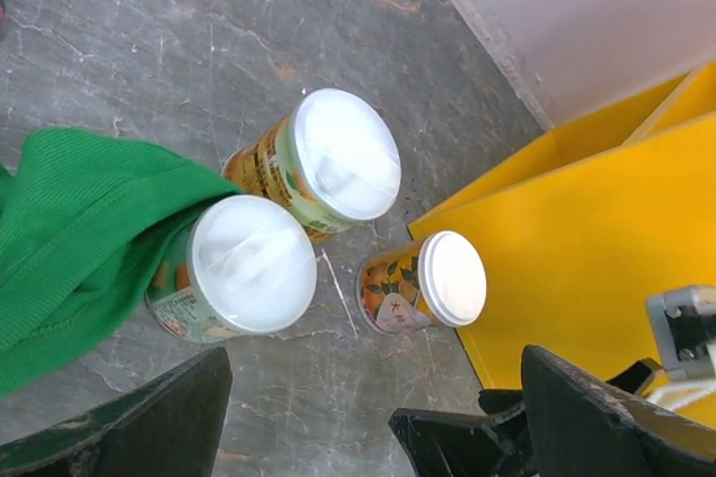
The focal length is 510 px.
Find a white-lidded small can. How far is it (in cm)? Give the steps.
Pixel: (328, 164)
Edge pixels: (282, 121), (362, 221)
Size in the image = √((362 - 282)² + (221 - 121)²) = 128 px
Real size ≈ 6.7 cm
Depth = focal length · real size / size in the image = 510 · 6.7 / 128 = 26.7 cm
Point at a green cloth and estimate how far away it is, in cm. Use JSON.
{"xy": [63, 241], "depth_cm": 21.1}
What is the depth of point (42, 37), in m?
0.258
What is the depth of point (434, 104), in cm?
49.7
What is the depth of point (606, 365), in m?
0.380
